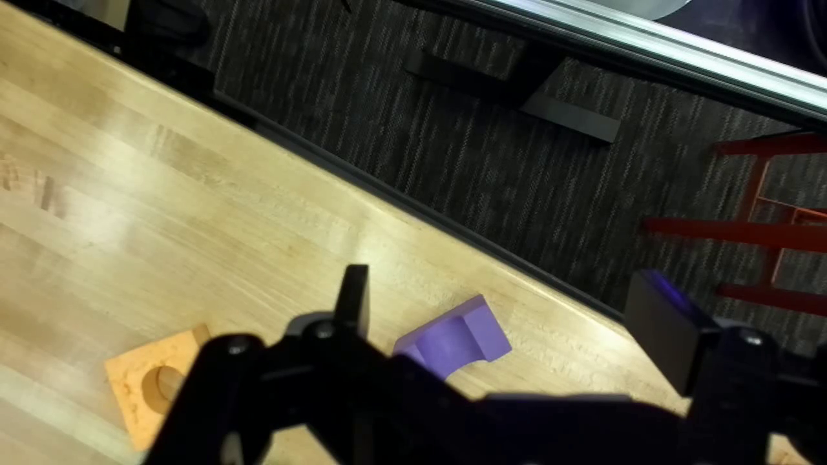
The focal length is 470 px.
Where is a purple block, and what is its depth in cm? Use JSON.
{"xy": [475, 326], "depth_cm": 32.8}
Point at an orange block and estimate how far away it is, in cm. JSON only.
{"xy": [132, 380], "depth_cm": 36.2}
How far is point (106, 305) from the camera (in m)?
0.382
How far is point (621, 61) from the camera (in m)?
0.445
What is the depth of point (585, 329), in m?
0.359
